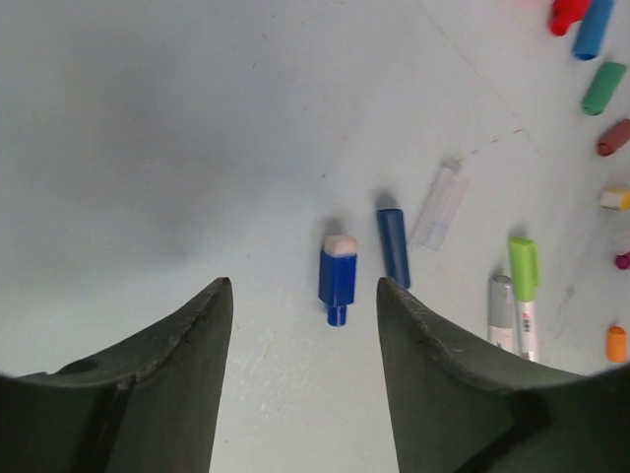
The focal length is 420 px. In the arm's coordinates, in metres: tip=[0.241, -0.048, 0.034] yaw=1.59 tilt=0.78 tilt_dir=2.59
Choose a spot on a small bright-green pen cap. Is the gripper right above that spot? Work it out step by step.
Small bright-green pen cap: pixel (522, 246)
Spot straight below the gripper: (269, 263)
Error right in the picture ≈ 0.153 m
Error up in the picture ≈ -0.011 m (as if seen from straight overhead; perspective puts the point's pixel above the landing spot)
Picture right, in the arm's axes = (cos(yaw), sin(yaw)) = (cos(1.59), sin(1.59)) = (-0.019, 1.000)
Picture up, in the arm's axes = (-sin(yaw), cos(yaw)) = (-1.000, -0.019)
Move = error right × picture right + error up × picture up = 0.153 × (-0.019, 1.000) + (-0.011) × (-1.000, -0.019) = (0.008, 0.153) m
Target = tip + move = (0.241, -0.048) + (0.008, 0.153) = (0.249, 0.105) m
Distance to move = √(0.008² + 0.153²) = 0.153 m
Lined up (within 0.02 m)? 0.153 ≥ 0.02, so no
